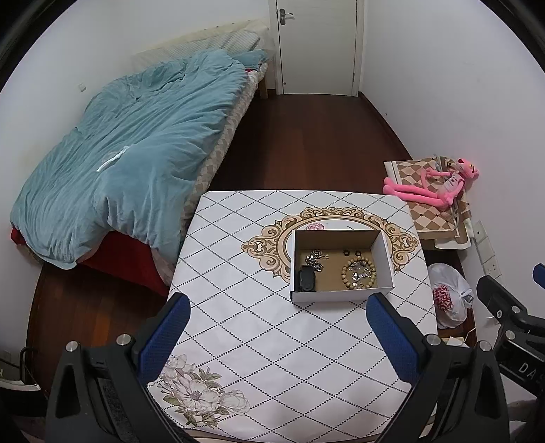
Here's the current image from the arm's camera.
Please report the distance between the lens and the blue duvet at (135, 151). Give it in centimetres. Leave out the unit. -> 46.0
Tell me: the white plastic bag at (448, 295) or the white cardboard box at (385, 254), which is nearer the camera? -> white cardboard box
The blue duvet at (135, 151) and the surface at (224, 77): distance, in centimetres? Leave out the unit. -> 79.4
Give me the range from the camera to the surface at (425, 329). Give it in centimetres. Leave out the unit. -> 30.9
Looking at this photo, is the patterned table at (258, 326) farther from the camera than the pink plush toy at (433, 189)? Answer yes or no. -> no
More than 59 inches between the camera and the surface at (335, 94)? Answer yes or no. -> yes
